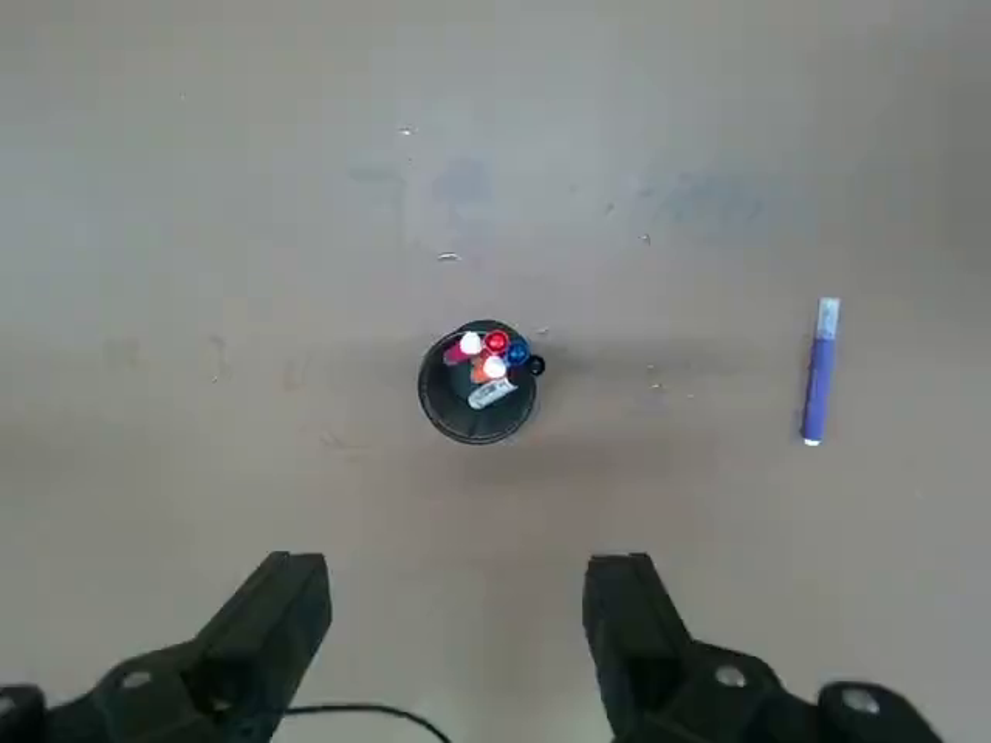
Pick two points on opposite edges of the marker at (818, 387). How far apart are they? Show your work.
Actual size ≈ 13.4 cm
Edge pixels: (811, 445), (829, 298)
Size in pixels = √((829 - 811)² + (445 - 298)²) = 148 px
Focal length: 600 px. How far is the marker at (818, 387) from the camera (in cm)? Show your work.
Depth = focal length · actual size / size in pixels = 600 · 13.4 / 148 = 54.3 cm
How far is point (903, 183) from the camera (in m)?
0.50
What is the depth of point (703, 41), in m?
0.48
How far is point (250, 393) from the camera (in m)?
0.57
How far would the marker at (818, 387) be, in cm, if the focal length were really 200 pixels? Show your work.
Depth = focal length · actual size / size in pixels = 200 · 13.4 / 148 = 18.1 cm
